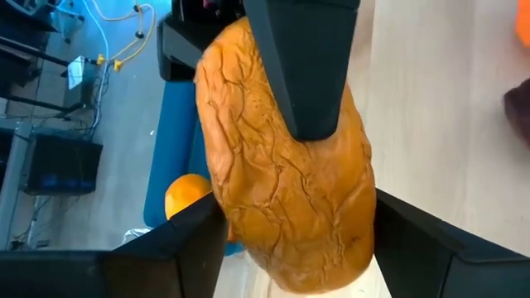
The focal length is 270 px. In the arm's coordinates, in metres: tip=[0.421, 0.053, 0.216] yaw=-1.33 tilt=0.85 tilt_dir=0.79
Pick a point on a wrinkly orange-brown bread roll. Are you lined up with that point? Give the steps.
Wrinkly orange-brown bread roll: at (285, 179)
Going straight down, the gripper lands at: (292, 198)
Gap right in the picture: about 0.016 m, after correcting for the viewing angle (in raw pixels, the point is left of the landing spot)
Gap up in the picture: about -0.002 m
Picture right, in the arm's axes = (cos(yaw), sin(yaw)) = (cos(-1.33), sin(-1.33)) = (0.238, -0.971)
Picture up, in the arm's axes = (-sin(yaw), cos(yaw)) = (0.971, 0.238)
Move = gap right * picture right + gap up * picture up = 0.016 * (0.238, -0.971) + (-0.002) * (0.971, 0.238) = (0.002, -0.016) m
New position = tip + move = (0.421, 0.053) + (0.002, -0.016) = (0.423, 0.037) m
Length of the move = sqrt(0.002^2 + (-0.016)^2) = 0.016 m
Lined up (within 0.02 m)? 0.016 < 0.02, so yes
